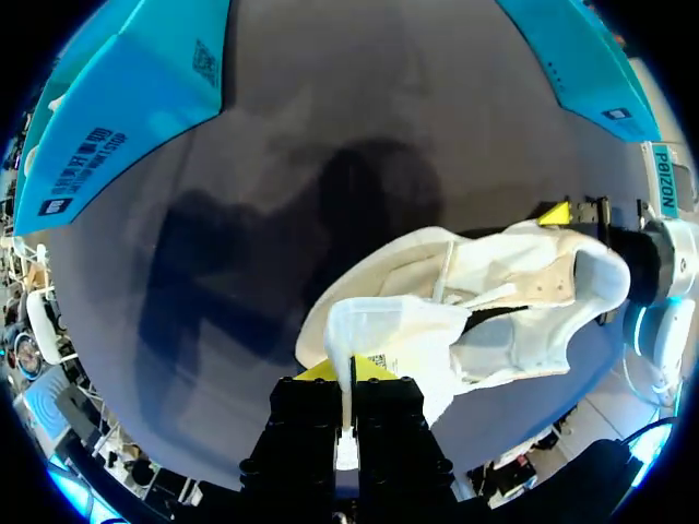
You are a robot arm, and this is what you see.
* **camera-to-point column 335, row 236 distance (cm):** 18.1
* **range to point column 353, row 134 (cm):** 16.3
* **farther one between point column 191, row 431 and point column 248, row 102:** point column 191, row 431
